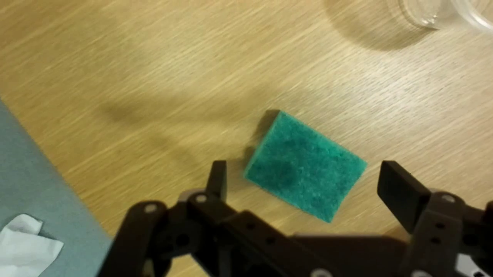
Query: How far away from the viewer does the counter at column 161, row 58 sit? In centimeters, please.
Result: 22.2
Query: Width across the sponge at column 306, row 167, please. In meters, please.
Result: 0.062
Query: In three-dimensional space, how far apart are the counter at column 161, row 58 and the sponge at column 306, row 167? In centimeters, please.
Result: 14.4
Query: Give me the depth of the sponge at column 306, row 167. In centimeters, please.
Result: 22.7
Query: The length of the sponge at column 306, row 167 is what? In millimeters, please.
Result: 88
